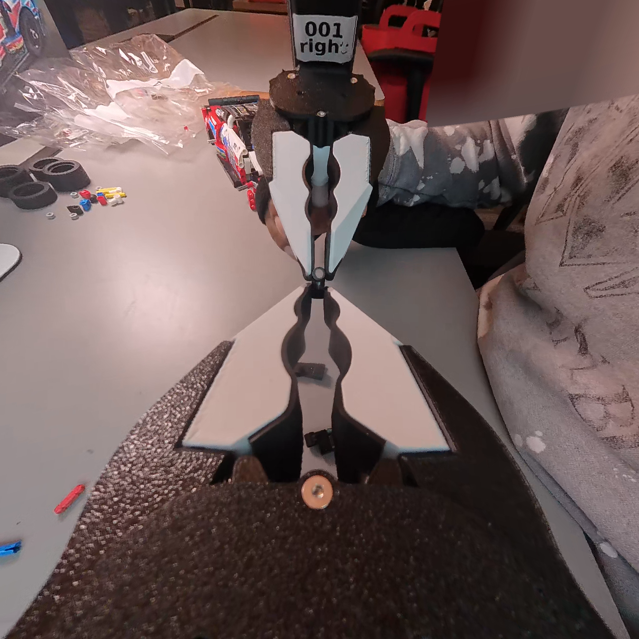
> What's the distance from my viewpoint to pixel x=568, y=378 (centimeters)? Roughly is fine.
17 cm
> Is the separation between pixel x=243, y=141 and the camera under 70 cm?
yes
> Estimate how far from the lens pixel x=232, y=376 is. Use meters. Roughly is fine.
0.08 m
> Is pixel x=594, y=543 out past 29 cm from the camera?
no
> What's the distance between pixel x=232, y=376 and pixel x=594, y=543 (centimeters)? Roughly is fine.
23 cm
